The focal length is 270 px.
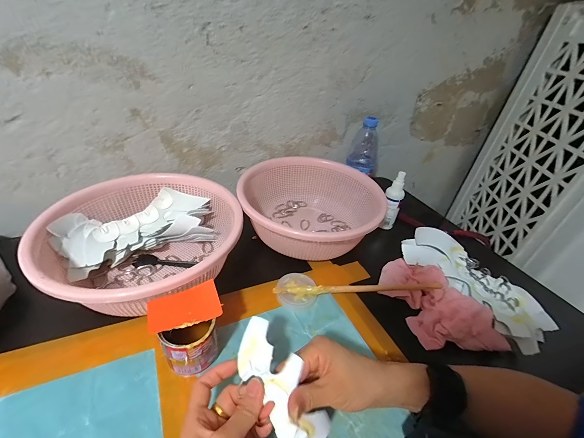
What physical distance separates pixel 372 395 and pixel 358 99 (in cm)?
60.5

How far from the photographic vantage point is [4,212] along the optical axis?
46.4 centimetres

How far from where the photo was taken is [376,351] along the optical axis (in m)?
0.374

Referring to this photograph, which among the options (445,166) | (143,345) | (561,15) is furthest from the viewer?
(445,166)

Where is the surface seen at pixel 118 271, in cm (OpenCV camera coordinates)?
(-28.1, 8.6, 43.5)

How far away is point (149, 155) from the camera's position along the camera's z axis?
51.1 cm

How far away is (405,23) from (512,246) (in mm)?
586

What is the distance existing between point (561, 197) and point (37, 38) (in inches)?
37.23

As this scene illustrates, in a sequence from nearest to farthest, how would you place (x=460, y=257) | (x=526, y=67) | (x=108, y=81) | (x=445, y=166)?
(x=108, y=81) → (x=460, y=257) → (x=526, y=67) → (x=445, y=166)

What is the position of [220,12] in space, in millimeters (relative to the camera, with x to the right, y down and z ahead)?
(-116, -335, 436)

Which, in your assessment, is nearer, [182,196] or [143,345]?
[143,345]

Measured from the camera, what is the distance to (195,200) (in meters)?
0.516

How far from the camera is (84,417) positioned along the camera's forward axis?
11.32 inches

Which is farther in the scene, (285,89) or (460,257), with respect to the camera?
(285,89)

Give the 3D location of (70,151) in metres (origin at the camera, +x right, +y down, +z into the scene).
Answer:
(-0.377, -0.116, 0.458)

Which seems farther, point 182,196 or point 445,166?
point 445,166

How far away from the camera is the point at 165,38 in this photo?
425 millimetres

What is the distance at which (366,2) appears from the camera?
0.526 m

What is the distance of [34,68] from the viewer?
0.383 metres

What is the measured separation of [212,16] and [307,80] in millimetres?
211

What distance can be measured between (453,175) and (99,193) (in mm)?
1048

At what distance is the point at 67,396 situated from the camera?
11.85 inches

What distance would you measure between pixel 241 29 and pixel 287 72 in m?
0.114
